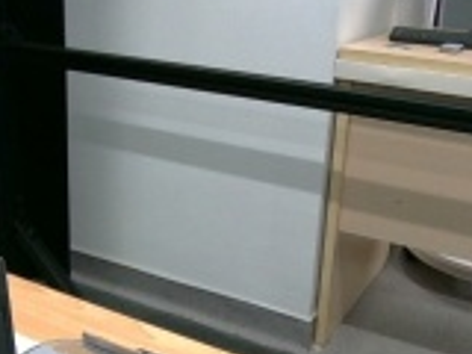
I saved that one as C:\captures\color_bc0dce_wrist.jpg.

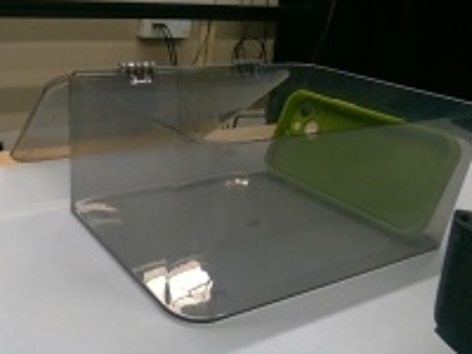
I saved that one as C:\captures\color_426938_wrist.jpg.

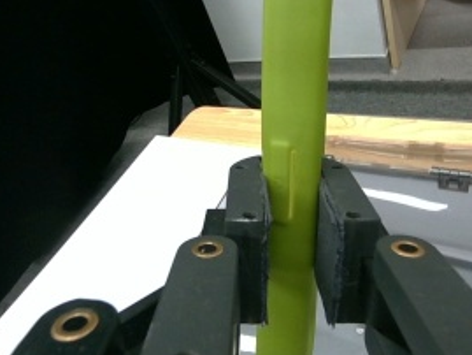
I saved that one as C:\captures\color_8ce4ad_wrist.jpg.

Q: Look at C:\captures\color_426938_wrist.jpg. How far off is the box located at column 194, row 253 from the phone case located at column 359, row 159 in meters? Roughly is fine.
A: 0.1 m.
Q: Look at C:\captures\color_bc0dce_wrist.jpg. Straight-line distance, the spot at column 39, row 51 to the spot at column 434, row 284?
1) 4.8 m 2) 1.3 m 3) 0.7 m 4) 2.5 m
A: 2) 1.3 m
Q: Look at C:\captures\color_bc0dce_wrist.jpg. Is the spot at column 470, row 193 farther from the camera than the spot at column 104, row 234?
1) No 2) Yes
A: 1) No
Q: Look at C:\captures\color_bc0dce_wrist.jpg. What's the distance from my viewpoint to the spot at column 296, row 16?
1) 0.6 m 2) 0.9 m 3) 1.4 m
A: 3) 1.4 m
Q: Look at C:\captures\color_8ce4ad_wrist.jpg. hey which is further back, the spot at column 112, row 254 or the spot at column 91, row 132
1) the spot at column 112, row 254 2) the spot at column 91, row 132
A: 2) the spot at column 91, row 132
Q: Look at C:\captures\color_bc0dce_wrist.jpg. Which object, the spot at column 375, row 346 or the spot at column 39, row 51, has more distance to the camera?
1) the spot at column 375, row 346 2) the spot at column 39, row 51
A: 1) the spot at column 375, row 346
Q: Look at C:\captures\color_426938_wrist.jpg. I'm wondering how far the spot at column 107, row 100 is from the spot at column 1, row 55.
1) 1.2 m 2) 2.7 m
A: 1) 1.2 m
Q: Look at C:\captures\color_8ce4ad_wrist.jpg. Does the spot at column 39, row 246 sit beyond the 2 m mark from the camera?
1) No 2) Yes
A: 1) No
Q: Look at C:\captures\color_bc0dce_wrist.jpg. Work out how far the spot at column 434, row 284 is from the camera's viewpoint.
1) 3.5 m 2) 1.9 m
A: 2) 1.9 m
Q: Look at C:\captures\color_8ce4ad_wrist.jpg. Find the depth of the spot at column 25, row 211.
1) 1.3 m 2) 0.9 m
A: 1) 1.3 m
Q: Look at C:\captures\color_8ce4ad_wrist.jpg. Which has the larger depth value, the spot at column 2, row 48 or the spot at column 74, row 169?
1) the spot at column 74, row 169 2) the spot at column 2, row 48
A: 1) the spot at column 74, row 169
